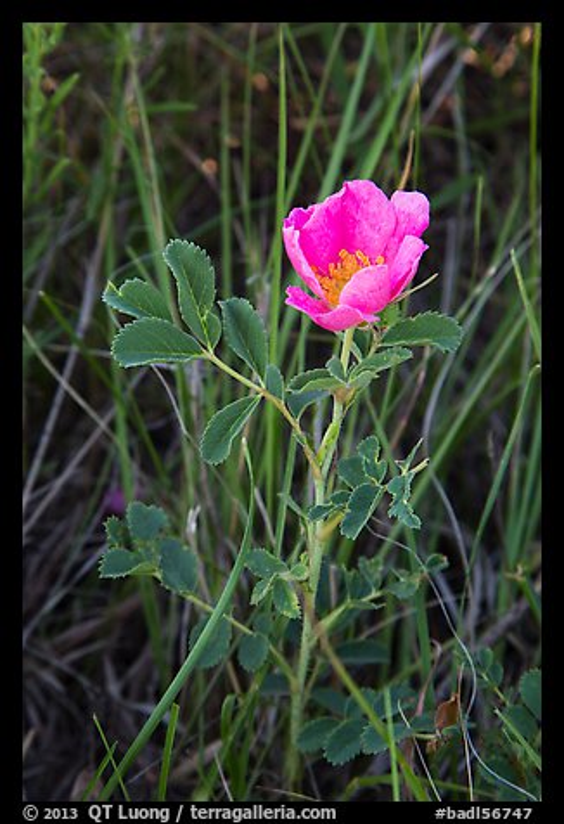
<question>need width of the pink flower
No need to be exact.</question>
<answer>0.04 m.</answer>
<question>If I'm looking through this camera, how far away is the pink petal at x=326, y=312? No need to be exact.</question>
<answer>0.39 m.</answer>
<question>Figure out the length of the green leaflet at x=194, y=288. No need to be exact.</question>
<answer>0.03 m.</answer>
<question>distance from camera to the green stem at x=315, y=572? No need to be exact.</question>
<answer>0.41 m.</answer>
